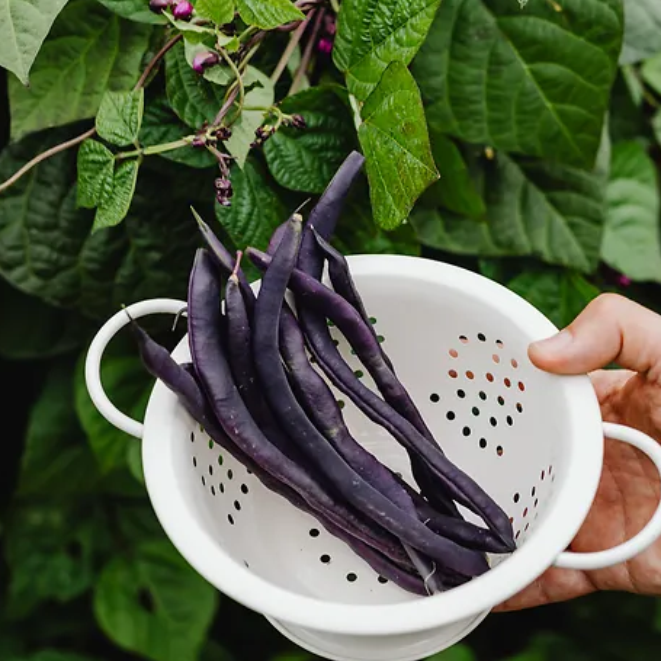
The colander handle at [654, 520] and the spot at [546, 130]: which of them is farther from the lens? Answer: the spot at [546, 130]
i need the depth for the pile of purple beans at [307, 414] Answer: 46.2 cm
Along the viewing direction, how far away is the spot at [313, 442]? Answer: 45.2 cm
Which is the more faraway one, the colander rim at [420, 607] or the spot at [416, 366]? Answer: the spot at [416, 366]
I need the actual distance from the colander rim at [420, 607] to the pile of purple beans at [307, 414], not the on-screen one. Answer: 8.7 cm
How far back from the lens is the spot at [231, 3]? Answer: 43.3 cm
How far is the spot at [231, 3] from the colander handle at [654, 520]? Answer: 22.7 cm
